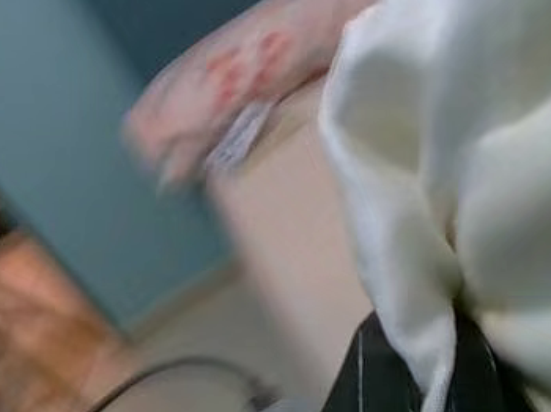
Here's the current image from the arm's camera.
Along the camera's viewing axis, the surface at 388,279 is 81 mm out.
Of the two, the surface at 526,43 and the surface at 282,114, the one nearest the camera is the surface at 526,43.
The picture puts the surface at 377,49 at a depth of 87 mm.
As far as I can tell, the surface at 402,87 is 85 mm from the camera.
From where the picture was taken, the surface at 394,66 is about 85 mm away.
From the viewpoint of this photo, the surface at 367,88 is 90 mm away.
